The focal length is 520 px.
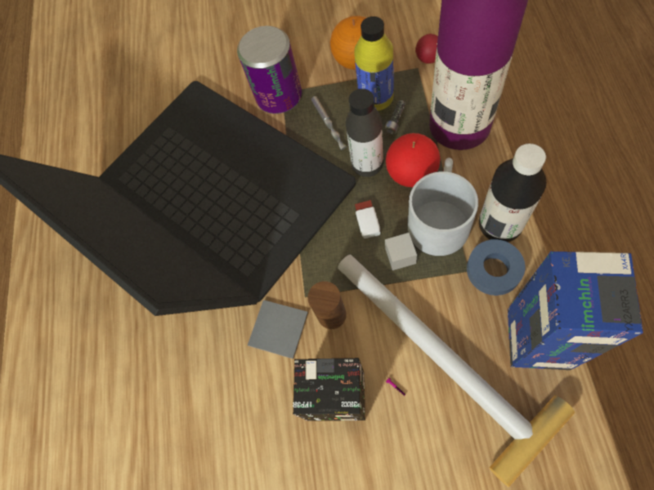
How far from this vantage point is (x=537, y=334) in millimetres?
504

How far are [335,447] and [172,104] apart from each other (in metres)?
0.563

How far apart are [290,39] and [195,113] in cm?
20.3

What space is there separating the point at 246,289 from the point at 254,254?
0.163 ft

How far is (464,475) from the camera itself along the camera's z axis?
1.919ft

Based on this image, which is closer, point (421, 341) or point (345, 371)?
point (345, 371)

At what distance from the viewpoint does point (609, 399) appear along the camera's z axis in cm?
118.5

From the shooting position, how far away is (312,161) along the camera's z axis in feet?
2.456

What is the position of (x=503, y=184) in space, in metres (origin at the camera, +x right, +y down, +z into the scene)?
(0.194, -0.067, 0.576)

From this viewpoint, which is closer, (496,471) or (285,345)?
(496,471)

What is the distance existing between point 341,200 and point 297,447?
0.324 metres

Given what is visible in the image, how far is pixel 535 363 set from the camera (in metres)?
0.587

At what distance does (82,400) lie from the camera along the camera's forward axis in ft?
2.201

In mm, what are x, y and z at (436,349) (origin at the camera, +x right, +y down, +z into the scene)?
(128, 123, 614)

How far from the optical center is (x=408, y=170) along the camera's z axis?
675 millimetres

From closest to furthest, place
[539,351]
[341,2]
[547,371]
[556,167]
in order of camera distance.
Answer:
[539,351], [547,371], [341,2], [556,167]

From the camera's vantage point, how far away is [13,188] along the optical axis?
1.858 ft
